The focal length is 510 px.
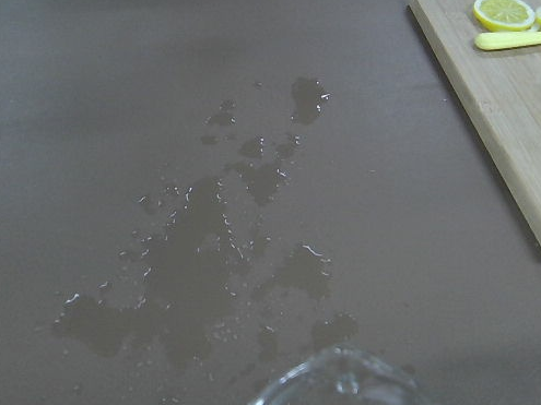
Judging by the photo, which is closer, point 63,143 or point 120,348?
point 120,348

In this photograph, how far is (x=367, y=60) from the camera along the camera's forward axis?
1.572 ft

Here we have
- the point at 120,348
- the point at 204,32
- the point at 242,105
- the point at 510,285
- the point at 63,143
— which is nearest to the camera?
the point at 120,348

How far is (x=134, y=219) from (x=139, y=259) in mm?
34

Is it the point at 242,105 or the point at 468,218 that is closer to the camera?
the point at 468,218

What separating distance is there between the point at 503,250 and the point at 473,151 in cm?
9.6

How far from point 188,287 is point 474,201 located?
0.219 m

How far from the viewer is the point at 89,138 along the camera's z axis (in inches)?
16.47

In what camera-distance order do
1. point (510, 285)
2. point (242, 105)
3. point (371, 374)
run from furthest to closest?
point (242, 105)
point (510, 285)
point (371, 374)

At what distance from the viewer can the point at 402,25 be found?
1.685ft

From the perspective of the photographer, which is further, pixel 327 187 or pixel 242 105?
pixel 242 105

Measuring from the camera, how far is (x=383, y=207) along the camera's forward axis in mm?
373

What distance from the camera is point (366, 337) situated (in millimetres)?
312

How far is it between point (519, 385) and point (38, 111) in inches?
16.40

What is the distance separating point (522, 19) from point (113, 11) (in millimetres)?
408

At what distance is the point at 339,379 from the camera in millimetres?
269

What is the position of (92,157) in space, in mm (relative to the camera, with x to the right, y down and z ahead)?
(-140, -35, 405)

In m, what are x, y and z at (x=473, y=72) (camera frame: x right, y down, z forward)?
(0.180, -0.115, 0.440)

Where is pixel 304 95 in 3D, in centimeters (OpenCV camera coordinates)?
(3.0, -9.5, 44.9)

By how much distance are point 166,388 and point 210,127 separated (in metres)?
0.215

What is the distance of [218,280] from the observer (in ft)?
1.110

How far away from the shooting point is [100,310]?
1.068 feet

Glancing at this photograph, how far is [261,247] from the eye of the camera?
0.354 meters
